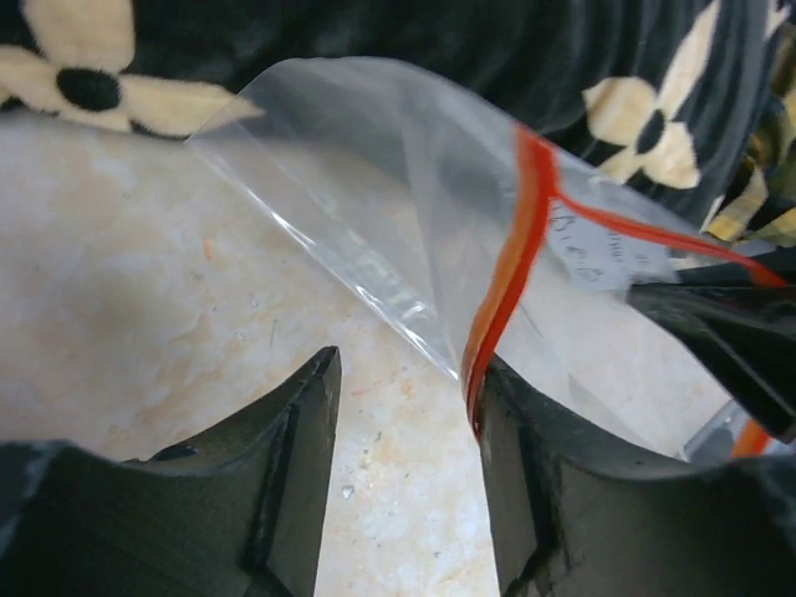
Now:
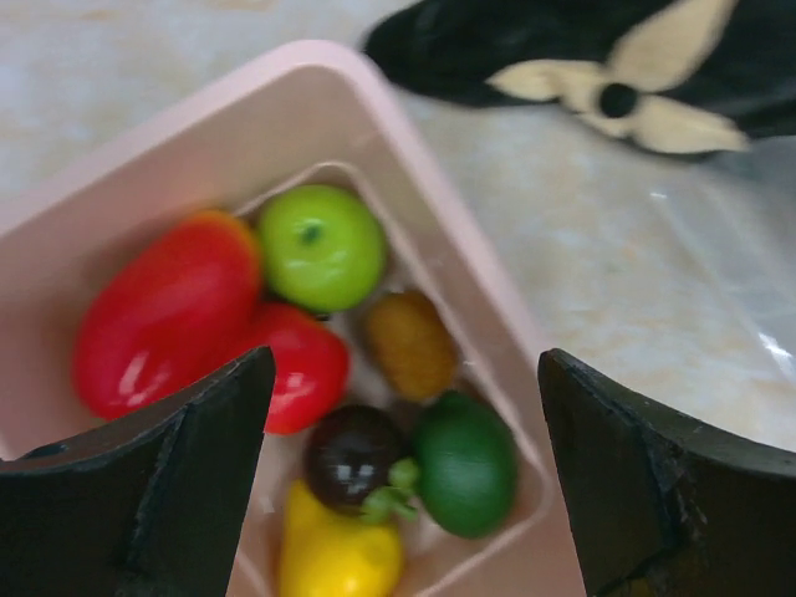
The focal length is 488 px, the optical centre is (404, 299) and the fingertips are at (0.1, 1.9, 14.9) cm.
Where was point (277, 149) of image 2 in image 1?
out of view
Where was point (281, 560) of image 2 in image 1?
out of view
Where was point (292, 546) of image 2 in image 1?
out of view
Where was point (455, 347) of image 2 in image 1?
out of view
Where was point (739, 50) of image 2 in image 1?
[163, 9]
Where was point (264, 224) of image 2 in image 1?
out of view
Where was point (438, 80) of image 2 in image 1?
out of view
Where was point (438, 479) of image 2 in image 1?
out of view
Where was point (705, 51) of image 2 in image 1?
[129, 12]
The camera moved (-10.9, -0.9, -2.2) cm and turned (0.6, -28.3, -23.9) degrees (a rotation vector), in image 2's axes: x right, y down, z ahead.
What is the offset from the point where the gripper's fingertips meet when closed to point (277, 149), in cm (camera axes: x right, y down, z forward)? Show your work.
Same point in image 1: out of view, so can't triangulate
Depth by eye ≈ 25.3 cm
Right of the camera = (x - centre x) · depth / focal length = (277 - 404) · 25.3 / 488 = -6.6 cm
Down from the camera = (y - centre y) · depth / focal length = (149 - 299) · 25.3 / 488 = -7.8 cm
Offset = (right, down, depth) - fingertips = (-6.6, -7.8, 25.3) - (0.1, 1.9, 14.9) = (-6.7, -9.7, 10.4) cm
Would closing now pinch that exact spot? no
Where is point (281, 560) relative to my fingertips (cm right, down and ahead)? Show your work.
Same point in image 1: out of view, so can't triangulate
Depth by eye ≈ 28.9 cm
Right of the camera ≈ -7.4 cm
Down from the camera ≈ 15.6 cm
Offset = (right, down, depth) - fingertips = (-7.4, 15.6, 28.9) - (0.1, 1.9, 14.9) = (-7.5, 13.7, 14.0) cm
Would closing now pinch that exact spot? no
